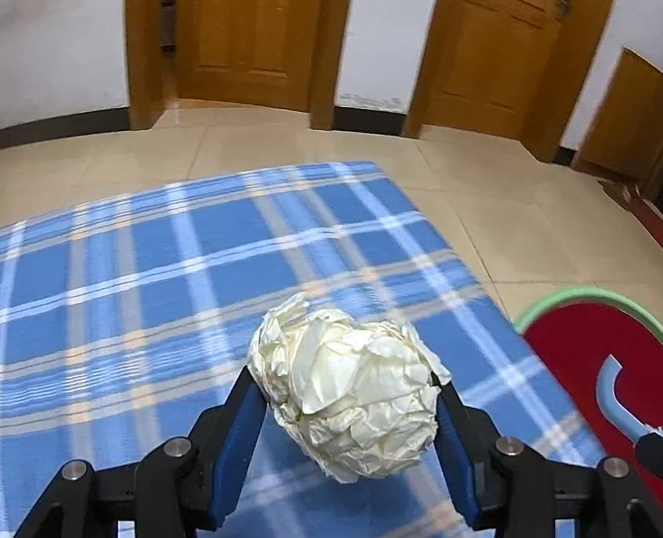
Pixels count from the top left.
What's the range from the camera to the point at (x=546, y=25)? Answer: Approximately 147.5 centimetres.
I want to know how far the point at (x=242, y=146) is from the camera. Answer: I'd estimate 148.7 centimetres.
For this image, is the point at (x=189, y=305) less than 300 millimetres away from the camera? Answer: yes
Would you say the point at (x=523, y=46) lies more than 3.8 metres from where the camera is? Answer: no
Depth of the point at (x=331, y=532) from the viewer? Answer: Estimated at 13.2 centimetres.
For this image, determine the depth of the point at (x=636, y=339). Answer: I'd say 28.1 centimetres.
